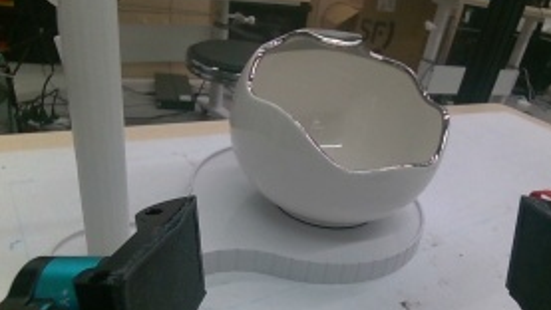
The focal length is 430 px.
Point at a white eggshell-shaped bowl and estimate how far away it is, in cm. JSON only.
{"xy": [341, 138], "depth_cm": 32.6}
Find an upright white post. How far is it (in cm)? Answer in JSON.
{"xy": [94, 108], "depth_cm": 17.5}
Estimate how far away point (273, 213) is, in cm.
28.3
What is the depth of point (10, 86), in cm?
132.2
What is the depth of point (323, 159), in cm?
22.2
